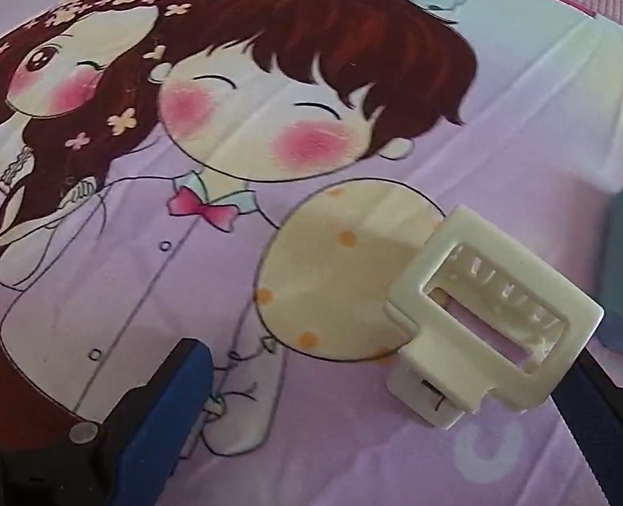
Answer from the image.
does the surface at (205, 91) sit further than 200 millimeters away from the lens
No
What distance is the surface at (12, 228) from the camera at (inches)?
It's 5.4 inches away.
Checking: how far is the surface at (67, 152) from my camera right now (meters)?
I'd say 0.153 meters.
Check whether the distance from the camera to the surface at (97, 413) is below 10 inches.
Yes
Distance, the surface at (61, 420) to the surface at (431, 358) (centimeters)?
11.0 centimeters
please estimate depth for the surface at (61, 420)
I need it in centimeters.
It's 10.7 centimeters away.
